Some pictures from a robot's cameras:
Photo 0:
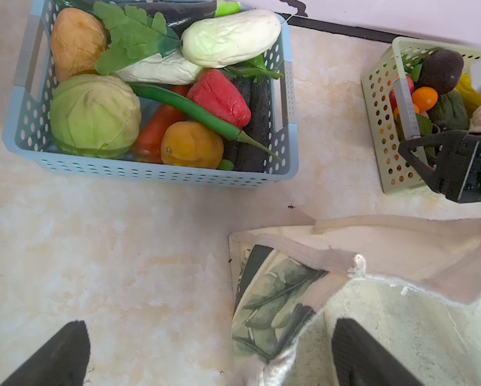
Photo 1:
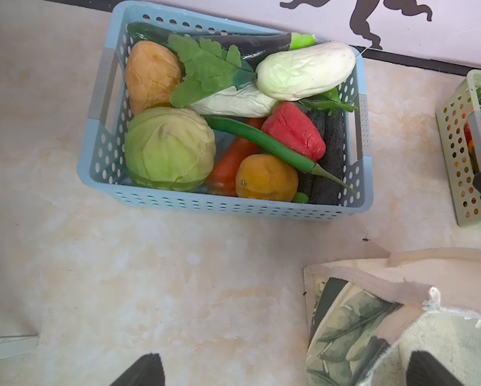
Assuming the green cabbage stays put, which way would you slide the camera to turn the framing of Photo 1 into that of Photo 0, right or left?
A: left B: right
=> B
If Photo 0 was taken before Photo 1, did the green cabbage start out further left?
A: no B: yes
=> B
